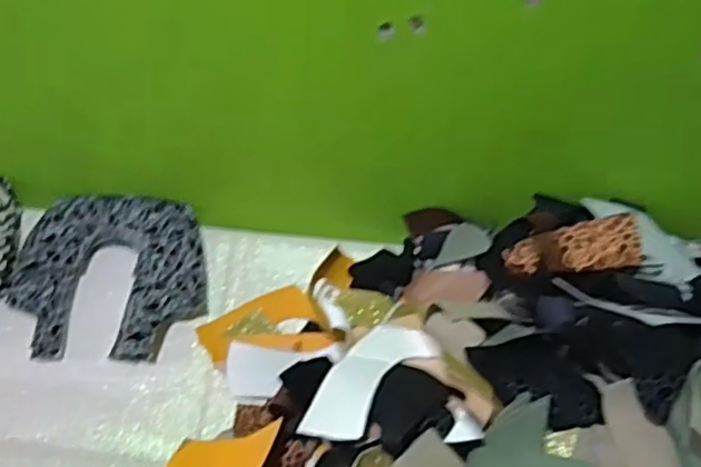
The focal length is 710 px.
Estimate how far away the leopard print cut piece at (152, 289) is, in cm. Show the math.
Opposite edges: (4, 288), (207, 288)
Actual size ≈ 20.8 cm
Size in the image = 207 − 4 = 203 px
Distance = focal length × actual size / size in the image = 710 × 20.8 / 203 = 72.7 cm
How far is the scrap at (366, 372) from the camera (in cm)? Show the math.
Opposite edges: (413, 329), (312, 437)
Actual size ≈ 11.3 cm
Size in the image = √((413 − 312)² + (437 − 329)²) = 148 px
Distance = focal length × actual size / size in the image = 710 × 11.3 / 148 = 54.2 cm
